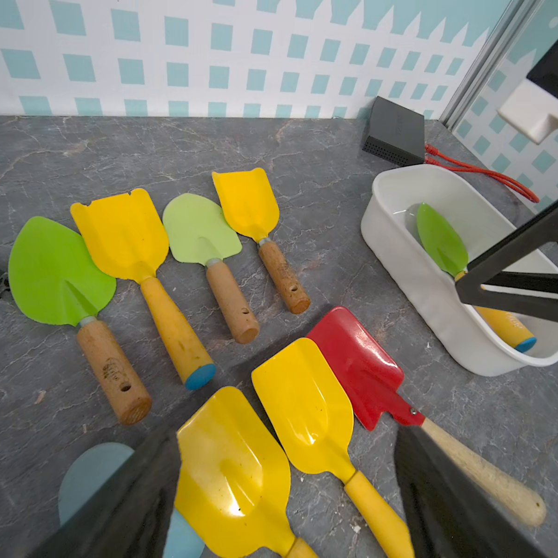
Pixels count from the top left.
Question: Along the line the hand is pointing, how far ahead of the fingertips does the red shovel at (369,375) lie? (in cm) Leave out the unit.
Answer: 15.5

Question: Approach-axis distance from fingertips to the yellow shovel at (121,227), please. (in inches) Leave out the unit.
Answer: 9.0

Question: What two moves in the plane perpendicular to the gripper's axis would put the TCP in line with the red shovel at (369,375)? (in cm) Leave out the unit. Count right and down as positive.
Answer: (8.1, 12.5)

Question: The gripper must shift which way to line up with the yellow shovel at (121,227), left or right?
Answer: left

